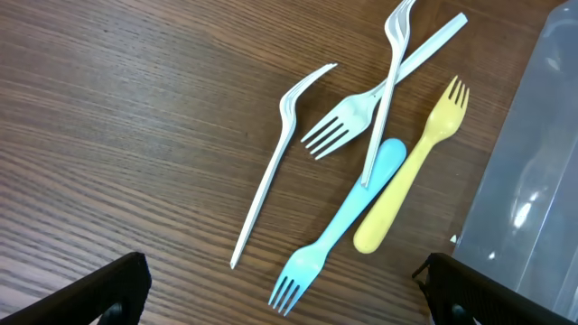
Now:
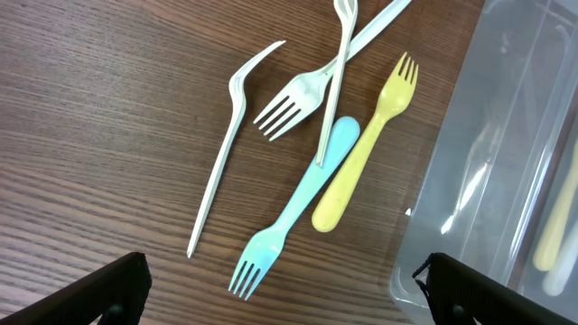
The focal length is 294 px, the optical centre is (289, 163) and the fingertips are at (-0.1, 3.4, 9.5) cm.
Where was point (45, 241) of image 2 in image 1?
[105, 242]
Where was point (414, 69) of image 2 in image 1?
[465, 93]
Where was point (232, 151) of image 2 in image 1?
[279, 167]
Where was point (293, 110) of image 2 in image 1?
[341, 131]
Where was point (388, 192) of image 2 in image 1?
[433, 217]
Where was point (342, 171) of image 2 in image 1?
[386, 193]
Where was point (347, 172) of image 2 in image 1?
[391, 195]
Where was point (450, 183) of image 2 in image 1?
[499, 211]
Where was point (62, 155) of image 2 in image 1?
[126, 164]
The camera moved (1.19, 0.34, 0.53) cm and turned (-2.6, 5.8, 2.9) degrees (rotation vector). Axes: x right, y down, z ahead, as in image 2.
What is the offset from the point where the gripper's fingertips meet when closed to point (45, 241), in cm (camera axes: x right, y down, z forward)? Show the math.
Same point in image 1: (105, 242)
Lens distortion: small
Without the rotation = (105, 242) rotated by (2.6, -5.8, -2.9) degrees = (68, 243)
Shift in x = 68 − 45 = 23 px
Pixels from centre = 68 − 289 = -221 px
Depth = (focal length × move right − pixels from centre × move ahead) ÷ shift = (294 × 1.19 − (-221) × 0.53) ÷ 23 = (349.86 − (-117.13)) ÷ 23 = 466.99 ÷ 23 = 20.3 cm
Right of the camera ≈ -17.1 cm
Down from the camera ≈ 5.5 cm
Offset = (right, down, depth) − fingertips = (-17.1, 5.5, 20.3) − (-0.1, 3.4, 9.5) = (-17.0, 2.1, 10.8) cm
Would the fingertips close on that exact spot? no
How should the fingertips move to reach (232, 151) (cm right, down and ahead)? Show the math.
Same point in image 1: (279, 167)
Lens distortion: small
Without the rotation = (279, 167) rotated by (2.6, -5.8, -2.9) degrees = (249, 155)
Shift in x = 249 − 232 = 17 px
Pixels from centre = 249 − 289 = -40 px
Depth = (focal length × move right − pixels from centre × move ahead) ÷ shift = (294 × 1.19 − (-40) × 0.53) ÷ 17 = (349.86 − (-21.2)) ÷ 17 = 371.06 ÷ 17 = 21.8 cm
Right of the camera = (x − centre x) × depth ÷ focal length = (232 − 289) × 21.8 ÷ 294 = -4.2 cm
Down from the camera = (y − centre y) × depth ÷ focal length = (151 − 163) × 21.8 ÷ 294 = -0.9 cm
Offset = (right, down, depth) − fingertips = (-4.2, -0.9, 21.8) − (-0.1, 3.4, 9.5) = (-4.1, -4.3, 12.3) cm
Would the fingertips close on that exact spot? no
